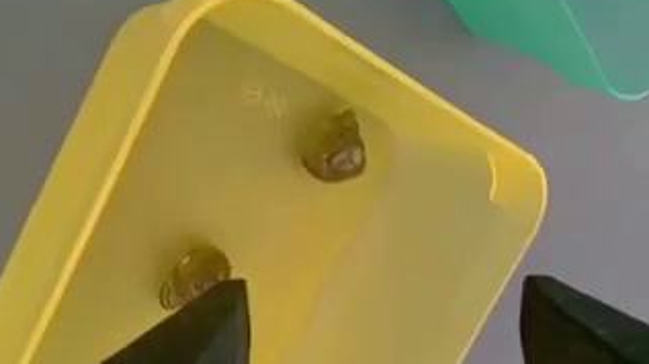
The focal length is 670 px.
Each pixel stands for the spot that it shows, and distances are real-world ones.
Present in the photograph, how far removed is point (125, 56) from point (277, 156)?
0.240 feet

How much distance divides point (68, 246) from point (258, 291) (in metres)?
0.11

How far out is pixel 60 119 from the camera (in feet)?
0.61

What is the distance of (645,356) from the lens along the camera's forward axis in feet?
0.26

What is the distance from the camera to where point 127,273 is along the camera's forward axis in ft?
0.69

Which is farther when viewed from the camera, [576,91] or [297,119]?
[576,91]

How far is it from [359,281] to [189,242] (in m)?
0.07

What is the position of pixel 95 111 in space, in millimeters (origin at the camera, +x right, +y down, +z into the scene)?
(-57, -18, 167)

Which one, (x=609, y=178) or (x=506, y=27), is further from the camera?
(x=609, y=178)

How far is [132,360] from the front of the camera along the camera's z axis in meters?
0.08

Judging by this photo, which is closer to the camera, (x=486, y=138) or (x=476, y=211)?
(x=486, y=138)

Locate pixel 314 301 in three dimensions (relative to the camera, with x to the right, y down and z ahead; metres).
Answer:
(-0.004, 0.045, 0.251)

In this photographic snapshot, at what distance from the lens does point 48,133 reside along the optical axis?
0.19 metres

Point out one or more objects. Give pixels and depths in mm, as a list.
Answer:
- yellow bin [283, 291]: 243 mm

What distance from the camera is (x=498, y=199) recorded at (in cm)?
20.9

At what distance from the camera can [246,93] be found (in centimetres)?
21.1

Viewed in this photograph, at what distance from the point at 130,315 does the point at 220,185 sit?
5.2 cm

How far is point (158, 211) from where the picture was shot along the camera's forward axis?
0.21 m
